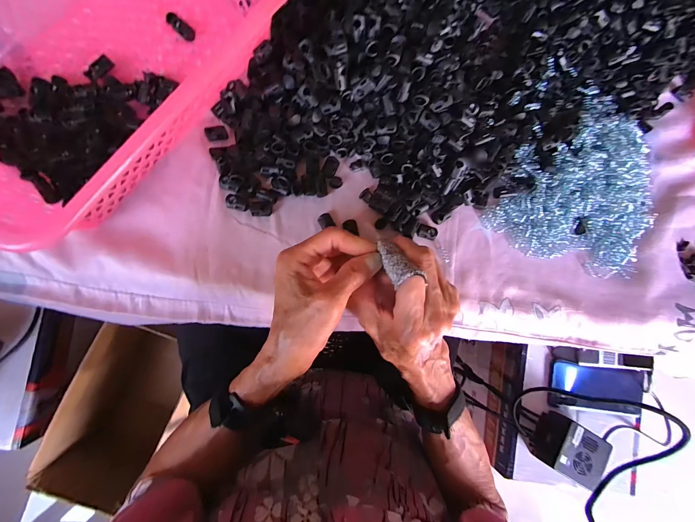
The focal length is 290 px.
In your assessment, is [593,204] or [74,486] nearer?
[593,204]

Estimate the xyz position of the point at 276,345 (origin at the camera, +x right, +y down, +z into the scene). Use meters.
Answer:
(-0.054, 0.064, 0.223)

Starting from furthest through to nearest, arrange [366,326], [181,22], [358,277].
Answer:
[181,22] > [366,326] > [358,277]

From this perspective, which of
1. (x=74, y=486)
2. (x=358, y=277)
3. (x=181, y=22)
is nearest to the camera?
(x=358, y=277)

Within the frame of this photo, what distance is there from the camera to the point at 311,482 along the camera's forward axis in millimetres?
287

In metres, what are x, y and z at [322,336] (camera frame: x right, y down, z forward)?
(-0.019, 0.056, 0.219)

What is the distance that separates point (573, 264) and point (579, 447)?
0.953 feet

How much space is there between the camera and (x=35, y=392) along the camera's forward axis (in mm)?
529

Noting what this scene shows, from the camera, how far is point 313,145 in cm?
28.1

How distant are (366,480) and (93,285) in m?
0.319

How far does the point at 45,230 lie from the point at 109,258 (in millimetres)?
61

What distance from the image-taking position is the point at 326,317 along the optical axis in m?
0.214

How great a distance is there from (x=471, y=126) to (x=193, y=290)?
0.986 feet

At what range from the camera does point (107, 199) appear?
24.2 cm

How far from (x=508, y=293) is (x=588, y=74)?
27.4 centimetres

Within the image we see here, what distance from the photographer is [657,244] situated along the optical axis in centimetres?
33.6

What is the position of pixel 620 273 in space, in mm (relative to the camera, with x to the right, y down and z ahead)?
(302, 13, 326)

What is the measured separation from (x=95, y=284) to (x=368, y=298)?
250 millimetres

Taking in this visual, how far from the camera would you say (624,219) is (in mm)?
314

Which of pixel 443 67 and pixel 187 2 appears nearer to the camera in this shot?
pixel 443 67

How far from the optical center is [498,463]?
47.2 cm

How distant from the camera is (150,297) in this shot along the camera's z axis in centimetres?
27.7

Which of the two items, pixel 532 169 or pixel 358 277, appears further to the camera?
pixel 532 169
